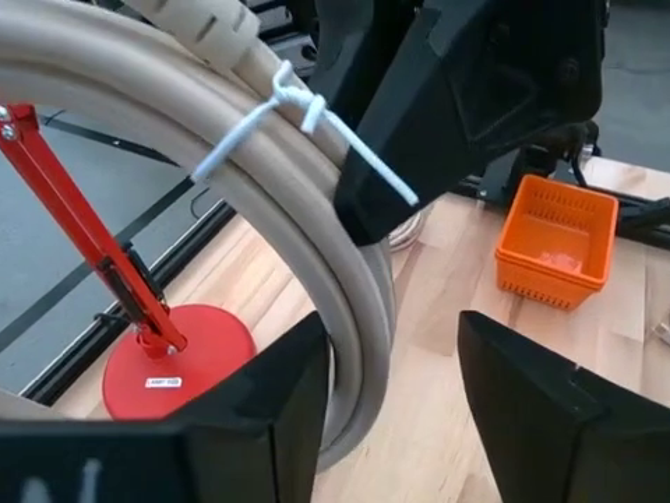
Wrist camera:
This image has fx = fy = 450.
[request] Calculate the distance from pixel (48, 119) to pixel (157, 199). Measure in metres.
[reply] 1.117 metres.
[request] how far is pixel (478, 115) from pixel (510, 400) in real life
Measure in metres.
[reply] 0.061 metres.
[request] Where along the depth axis is pixel (510, 400), counting from the camera? Measure in metres.
[reply] 0.077 metres.
[request] Is the camera closer to pixel (157, 199) than to pixel (66, 183)? True or false?
[reply] False.
